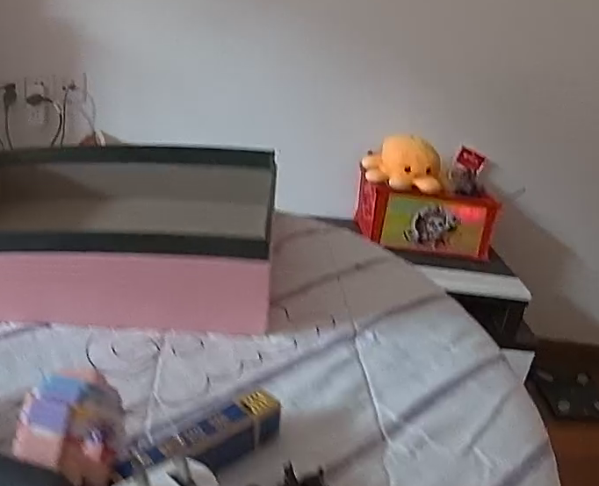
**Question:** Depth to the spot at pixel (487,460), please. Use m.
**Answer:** 0.221 m

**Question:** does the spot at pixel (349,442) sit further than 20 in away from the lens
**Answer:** No

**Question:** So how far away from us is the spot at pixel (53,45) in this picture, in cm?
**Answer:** 126.4 cm

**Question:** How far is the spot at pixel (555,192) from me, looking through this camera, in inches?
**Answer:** 58.8 in

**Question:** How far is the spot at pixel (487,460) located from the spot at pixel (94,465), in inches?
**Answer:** 6.7 in

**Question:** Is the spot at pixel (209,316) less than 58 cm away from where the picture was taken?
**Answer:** Yes

